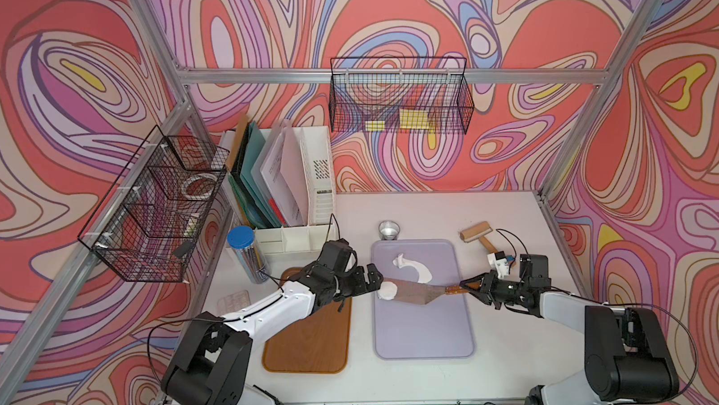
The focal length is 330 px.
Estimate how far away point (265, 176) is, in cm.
88.5
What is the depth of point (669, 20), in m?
0.744
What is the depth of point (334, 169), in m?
1.173
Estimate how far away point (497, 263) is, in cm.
86.7
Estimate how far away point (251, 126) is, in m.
0.986
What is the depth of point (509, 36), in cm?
86.0
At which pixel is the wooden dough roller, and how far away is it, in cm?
(477, 232), 109.7 cm
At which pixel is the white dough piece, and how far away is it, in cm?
(424, 276), 100.0 cm
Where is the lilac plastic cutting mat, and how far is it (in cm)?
(437, 329), 89.4 cm
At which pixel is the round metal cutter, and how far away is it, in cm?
(388, 229), 111.4 cm
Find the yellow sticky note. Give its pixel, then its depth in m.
(409, 118), 0.917 m
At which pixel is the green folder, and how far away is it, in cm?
(262, 216), 97.4 cm
